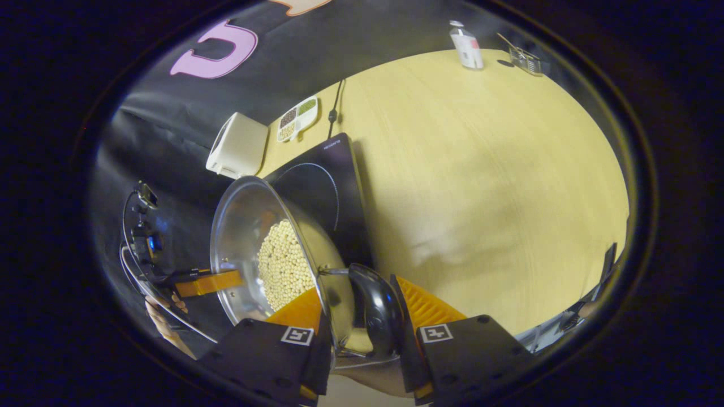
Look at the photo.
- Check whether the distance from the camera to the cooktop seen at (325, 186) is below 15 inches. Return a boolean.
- true
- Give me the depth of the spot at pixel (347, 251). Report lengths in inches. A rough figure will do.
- around 10 inches
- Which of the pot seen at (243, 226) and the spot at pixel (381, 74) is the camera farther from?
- the spot at pixel (381, 74)
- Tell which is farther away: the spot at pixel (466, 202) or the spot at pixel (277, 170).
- the spot at pixel (277, 170)
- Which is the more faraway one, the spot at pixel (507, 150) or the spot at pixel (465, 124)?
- the spot at pixel (465, 124)
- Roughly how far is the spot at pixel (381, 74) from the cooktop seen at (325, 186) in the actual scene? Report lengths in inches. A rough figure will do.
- around 16 inches
